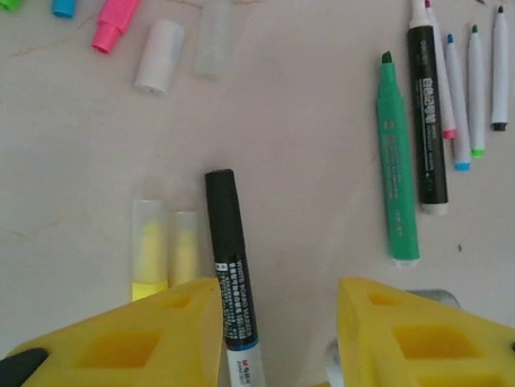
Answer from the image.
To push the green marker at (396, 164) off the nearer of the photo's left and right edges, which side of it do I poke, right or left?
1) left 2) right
1)

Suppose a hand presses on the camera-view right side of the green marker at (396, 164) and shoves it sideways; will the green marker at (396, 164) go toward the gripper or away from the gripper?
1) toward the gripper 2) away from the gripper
1)

